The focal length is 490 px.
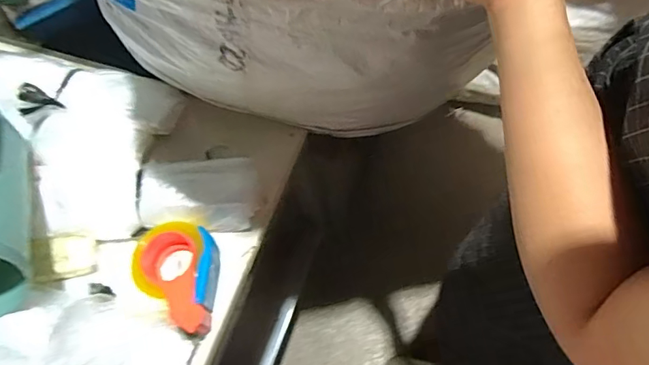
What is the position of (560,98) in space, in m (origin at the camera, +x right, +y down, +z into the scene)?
(0.142, -0.051, 0.286)

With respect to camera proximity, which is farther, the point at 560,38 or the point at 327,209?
the point at 327,209

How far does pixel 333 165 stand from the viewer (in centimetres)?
148.4

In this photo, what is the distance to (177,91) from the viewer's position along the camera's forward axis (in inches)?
34.50

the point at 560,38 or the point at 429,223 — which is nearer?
the point at 560,38

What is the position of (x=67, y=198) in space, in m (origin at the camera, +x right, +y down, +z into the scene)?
(-0.409, 0.025, 0.796)

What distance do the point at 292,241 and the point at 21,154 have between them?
784 mm

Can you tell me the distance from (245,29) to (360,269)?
102.1 cm

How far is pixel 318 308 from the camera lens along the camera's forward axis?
135.6cm

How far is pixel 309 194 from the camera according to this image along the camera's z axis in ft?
4.795

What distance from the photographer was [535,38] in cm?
28.9

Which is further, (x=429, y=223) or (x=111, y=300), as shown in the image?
(x=429, y=223)

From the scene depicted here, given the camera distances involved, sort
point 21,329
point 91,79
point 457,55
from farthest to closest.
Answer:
point 91,79
point 21,329
point 457,55

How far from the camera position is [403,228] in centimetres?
149.4

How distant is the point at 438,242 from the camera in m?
1.485

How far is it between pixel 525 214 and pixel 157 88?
2.458 feet

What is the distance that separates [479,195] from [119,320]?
3.789ft

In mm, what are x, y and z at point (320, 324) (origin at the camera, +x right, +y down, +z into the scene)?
(-11, 389, 1334)

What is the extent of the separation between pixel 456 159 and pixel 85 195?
1101 mm

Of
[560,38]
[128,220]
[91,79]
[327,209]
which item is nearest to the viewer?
[560,38]

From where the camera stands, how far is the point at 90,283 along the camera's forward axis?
75.8cm

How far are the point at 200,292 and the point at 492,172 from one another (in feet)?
3.657

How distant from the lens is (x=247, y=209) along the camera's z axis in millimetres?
773
